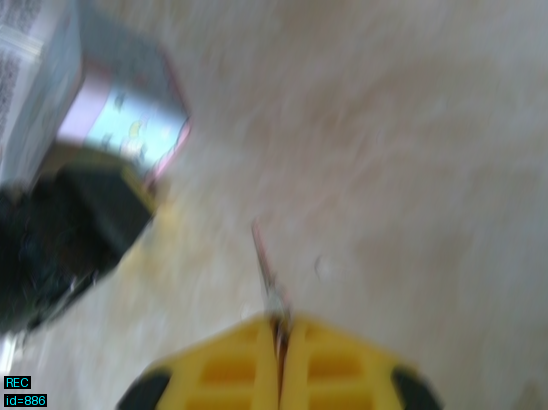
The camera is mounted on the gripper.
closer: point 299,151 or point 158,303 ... point 299,151
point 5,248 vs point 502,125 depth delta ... 37 mm
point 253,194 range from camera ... 183 mm
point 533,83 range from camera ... 106 mm
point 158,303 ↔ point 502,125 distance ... 213 mm
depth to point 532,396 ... 91 mm
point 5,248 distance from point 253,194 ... 116 mm
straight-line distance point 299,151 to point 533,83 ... 94 mm
